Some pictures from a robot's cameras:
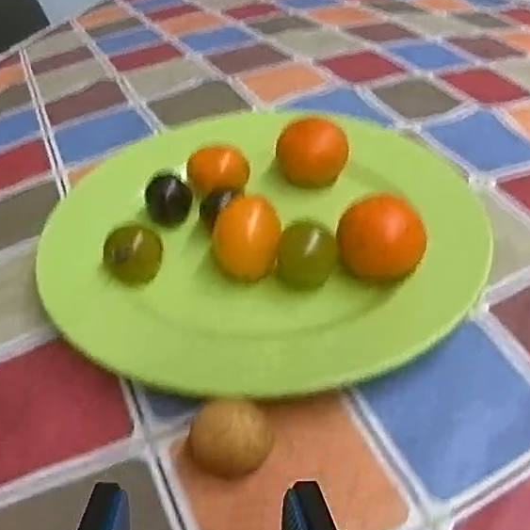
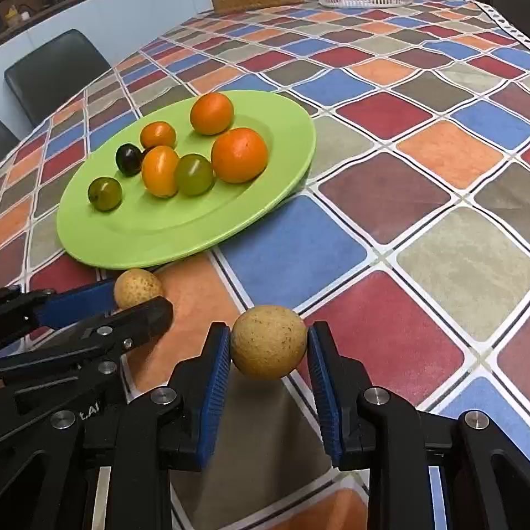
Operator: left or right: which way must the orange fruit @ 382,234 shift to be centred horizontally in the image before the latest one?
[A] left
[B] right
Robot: A
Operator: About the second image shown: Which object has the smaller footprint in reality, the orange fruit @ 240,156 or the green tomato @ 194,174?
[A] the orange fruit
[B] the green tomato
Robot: B
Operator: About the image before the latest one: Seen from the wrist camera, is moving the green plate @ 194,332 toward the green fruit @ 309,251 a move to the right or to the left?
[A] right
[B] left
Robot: A
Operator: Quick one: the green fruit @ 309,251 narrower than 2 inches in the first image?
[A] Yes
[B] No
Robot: A
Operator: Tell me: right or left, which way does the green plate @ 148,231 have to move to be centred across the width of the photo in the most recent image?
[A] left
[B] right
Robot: B
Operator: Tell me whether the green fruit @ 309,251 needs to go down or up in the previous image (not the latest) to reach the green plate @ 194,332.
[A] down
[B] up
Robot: A
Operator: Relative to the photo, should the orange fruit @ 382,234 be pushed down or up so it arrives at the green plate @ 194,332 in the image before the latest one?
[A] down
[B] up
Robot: A
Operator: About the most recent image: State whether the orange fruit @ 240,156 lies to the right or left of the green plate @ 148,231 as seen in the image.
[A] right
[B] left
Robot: A
